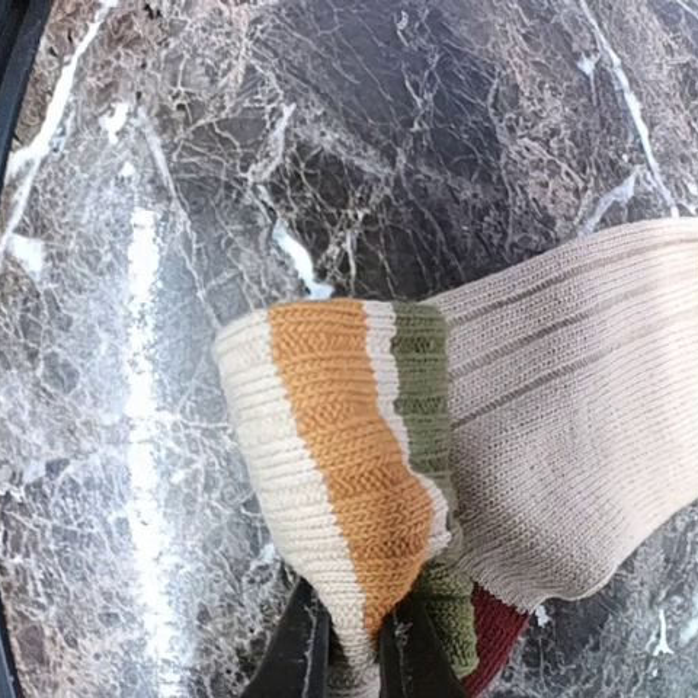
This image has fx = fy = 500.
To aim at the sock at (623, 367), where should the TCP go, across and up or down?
6.7 cm right, then 3.5 cm up
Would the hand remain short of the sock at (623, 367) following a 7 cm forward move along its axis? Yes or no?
No
